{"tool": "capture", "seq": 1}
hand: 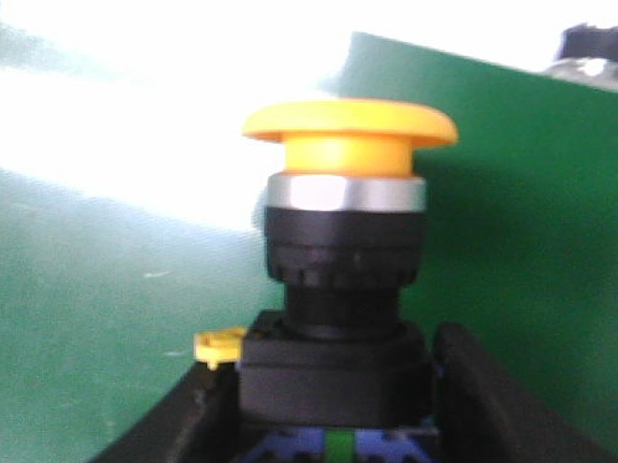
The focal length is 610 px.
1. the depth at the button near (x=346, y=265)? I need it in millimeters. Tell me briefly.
97 mm, roughly.
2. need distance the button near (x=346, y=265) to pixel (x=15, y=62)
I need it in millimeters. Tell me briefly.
About 130 mm, straight-line.
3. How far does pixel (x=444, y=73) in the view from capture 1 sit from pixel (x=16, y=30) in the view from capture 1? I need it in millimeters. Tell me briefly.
122 mm or so.
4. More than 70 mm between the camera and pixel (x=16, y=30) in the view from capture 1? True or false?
true
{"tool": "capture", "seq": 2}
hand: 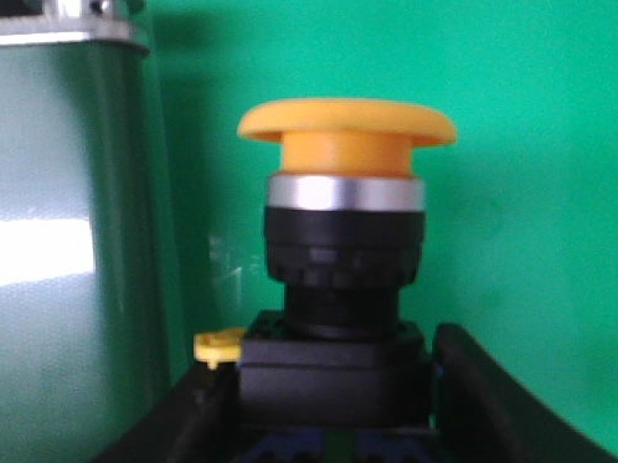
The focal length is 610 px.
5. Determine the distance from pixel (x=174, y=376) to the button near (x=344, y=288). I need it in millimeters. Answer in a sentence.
They're about 73 mm apart.
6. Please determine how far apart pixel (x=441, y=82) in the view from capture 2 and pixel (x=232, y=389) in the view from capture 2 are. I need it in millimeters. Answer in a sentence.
The distance is about 155 mm.
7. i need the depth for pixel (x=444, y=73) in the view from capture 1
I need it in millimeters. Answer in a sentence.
The depth is 173 mm.
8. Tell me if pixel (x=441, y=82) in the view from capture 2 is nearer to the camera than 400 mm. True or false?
true
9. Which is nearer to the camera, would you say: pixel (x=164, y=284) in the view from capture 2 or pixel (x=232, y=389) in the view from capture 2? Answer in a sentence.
Pixel (x=232, y=389) in the view from capture 2 is closer.
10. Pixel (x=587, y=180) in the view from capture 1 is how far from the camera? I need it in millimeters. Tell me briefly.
174 mm.
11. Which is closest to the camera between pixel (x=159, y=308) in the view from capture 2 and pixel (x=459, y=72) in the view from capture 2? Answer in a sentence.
Pixel (x=159, y=308) in the view from capture 2 is closest.
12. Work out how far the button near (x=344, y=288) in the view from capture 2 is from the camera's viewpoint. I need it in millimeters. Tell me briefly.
Looks like 98 mm.
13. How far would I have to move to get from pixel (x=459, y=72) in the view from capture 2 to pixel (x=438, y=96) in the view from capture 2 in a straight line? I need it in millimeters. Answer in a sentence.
I'd say 12 mm.
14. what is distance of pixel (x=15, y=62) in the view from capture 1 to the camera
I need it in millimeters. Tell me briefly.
Maybe 175 mm.
